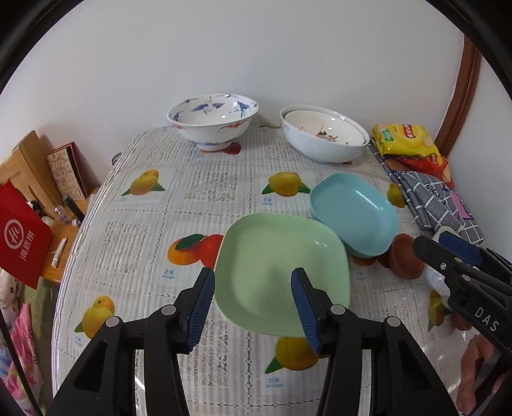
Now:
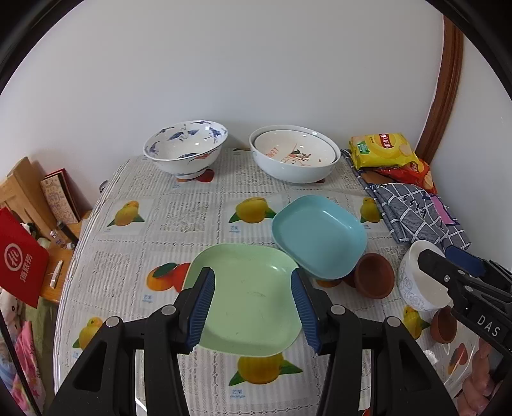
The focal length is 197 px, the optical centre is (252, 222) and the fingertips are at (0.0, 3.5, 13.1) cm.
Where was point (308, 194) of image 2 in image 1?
[341, 172]
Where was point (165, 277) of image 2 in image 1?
[190, 250]
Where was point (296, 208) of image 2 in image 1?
[330, 185]
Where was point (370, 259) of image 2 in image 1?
[402, 240]
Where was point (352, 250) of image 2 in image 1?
[385, 230]
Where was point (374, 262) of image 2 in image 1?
[406, 243]
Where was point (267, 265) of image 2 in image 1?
[306, 238]
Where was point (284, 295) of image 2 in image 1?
[325, 270]
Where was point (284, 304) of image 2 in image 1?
[326, 280]
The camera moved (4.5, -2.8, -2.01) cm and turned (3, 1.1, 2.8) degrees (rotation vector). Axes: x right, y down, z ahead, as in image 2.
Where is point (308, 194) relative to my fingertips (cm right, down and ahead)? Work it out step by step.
In image 1: (341, 172)
Lens distortion: too large to triangulate
Estimated depth ≈ 33.4 cm
Right of the camera ≈ 9.8 cm
Down from the camera ≈ -4.9 cm
From the fingertips = (right, down, depth) - fingertips = (9.8, -4.9, 33.4) - (0.0, 3.5, 13.1) = (9.8, -8.4, 20.3) cm
Would the fingertips close on that exact spot? no
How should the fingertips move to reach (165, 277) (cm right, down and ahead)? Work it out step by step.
In image 1: (190, 250)
Lens distortion: too large to triangulate
Estimated depth ≈ 25.7 cm
Right of the camera ≈ -12.7 cm
Down from the camera ≈ 8.0 cm
From the fingertips = (right, down, depth) - fingertips = (-12.7, 8.0, 25.7) - (0.0, 3.5, 13.1) = (-12.7, 4.5, 12.6) cm
Would the fingertips close on that exact spot? no
